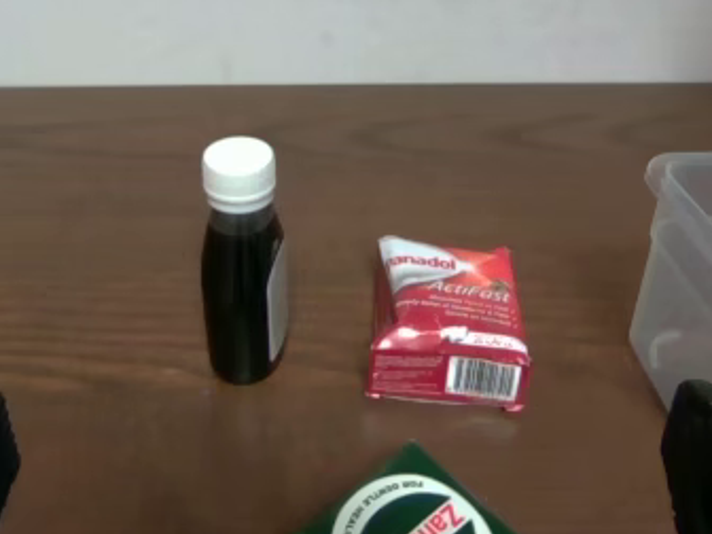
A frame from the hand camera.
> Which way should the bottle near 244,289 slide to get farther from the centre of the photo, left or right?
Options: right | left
left
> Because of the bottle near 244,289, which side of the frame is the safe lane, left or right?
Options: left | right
right
